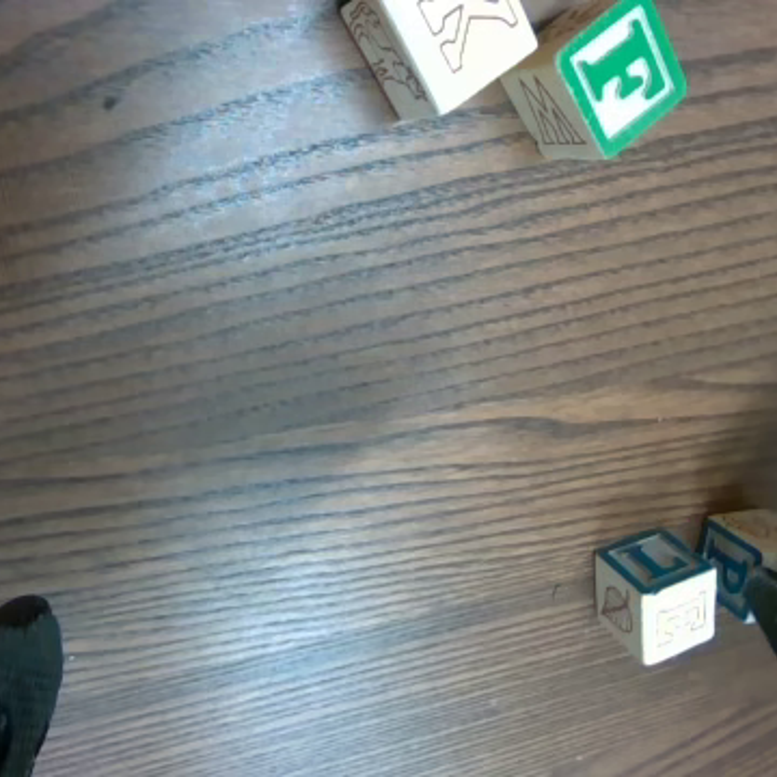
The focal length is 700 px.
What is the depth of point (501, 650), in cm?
25.4
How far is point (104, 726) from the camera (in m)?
0.206
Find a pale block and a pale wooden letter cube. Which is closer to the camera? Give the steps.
Pale block: at (598, 85), depth ≈ 16.8 cm
Pale wooden letter cube: at (657, 581), depth ≈ 23.4 cm
Compare the depths: 16.8 < 23.4
Answer: pale block
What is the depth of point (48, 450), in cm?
17.8
